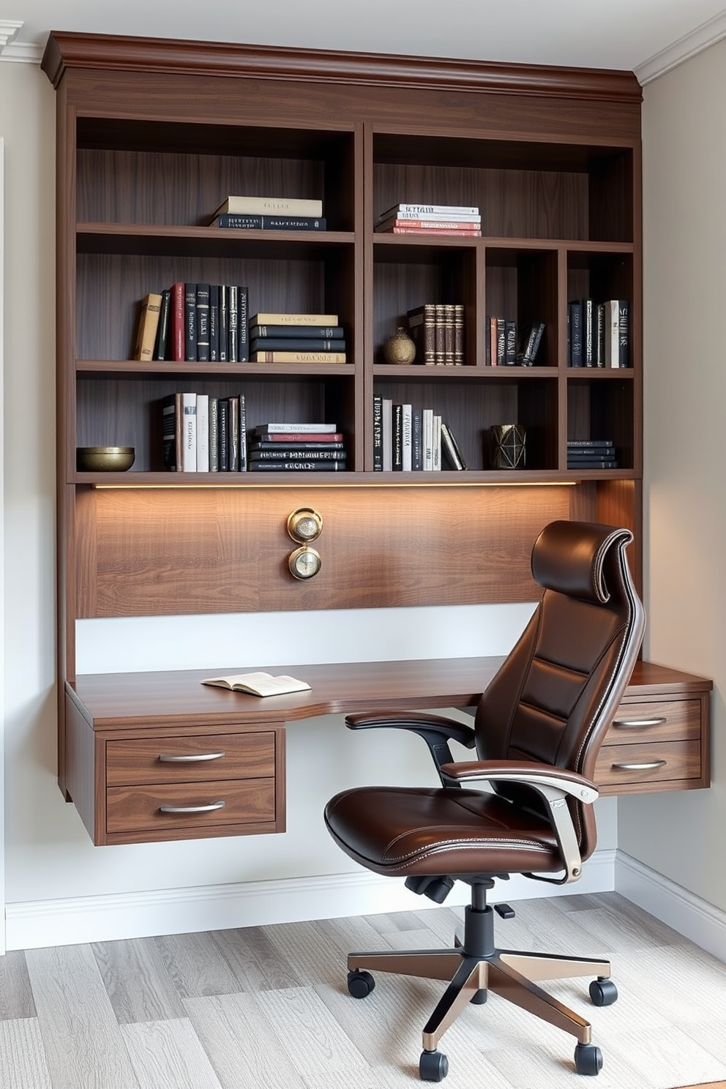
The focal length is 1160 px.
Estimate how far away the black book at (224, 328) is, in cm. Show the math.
Edges: (223, 285), (223, 361)
Physical span ≈ 21.8 cm
Span in pixels = 361 − 285 = 76 px
Distance from the camera = focal length × physical span / span in pixels = 1160 × 21.8 / 76 = 332.7 cm
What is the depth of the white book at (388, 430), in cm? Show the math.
Edges: (387, 399), (387, 471)
Physical span ≈ 21.3 cm
Span in pixels = 471 − 399 = 72 px
Distance from the camera = focal length × physical span / span in pixels = 1160 × 21.3 / 72 = 343.2 cm
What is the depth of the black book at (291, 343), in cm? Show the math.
Edges: (250, 345), (345, 345)
Physical span ≈ 27.4 cm
Span in pixels = 345 − 250 = 95 px
Distance from the camera = focal length × physical span / span in pixels = 1160 × 27.4 / 95 = 334.6 cm
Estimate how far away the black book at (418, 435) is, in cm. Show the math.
Edges: (417, 408), (417, 470)
Physical span ≈ 18.3 cm
Span in pixels = 470 − 408 = 62 px
Distance from the camera = focal length × physical span / span in pixels = 1160 × 18.3 / 62 = 342.4 cm
